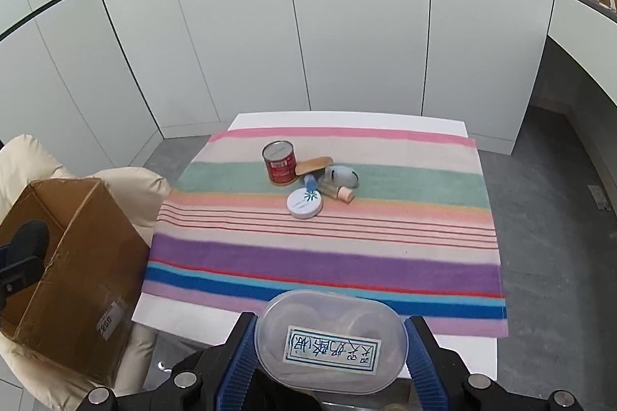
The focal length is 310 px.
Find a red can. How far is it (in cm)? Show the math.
Position in the image: (278, 155)
Opposite edges: (266, 166), (295, 159)
Apparent span = sqrt((295 - 266)^2 + (166 - 159)^2) = 30 px
Physical span ≈ 5.1 cm
Distance from the camera = focal length * physical span / apparent span = 310 * 5.1 / 30 = 52.7 cm
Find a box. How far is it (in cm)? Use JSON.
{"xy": [73, 317], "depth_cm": 31.3}
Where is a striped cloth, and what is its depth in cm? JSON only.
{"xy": [414, 243], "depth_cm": 45.0}
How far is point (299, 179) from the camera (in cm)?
54.8
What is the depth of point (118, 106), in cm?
112.9
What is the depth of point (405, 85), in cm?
104.8
